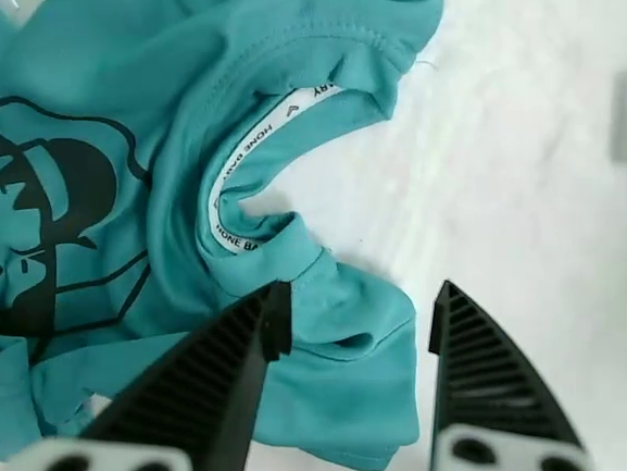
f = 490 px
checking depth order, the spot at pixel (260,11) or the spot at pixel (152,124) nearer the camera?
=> The spot at pixel (260,11) is nearer.
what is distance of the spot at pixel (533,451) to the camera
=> The depth is 7 centimeters.
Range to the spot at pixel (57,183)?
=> 20 centimeters or so.
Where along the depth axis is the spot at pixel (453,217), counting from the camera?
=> 20 centimeters from the camera.
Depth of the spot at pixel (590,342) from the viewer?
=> I'd say 21 centimeters.
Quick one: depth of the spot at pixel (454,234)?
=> The camera is 20 centimeters from the spot at pixel (454,234).
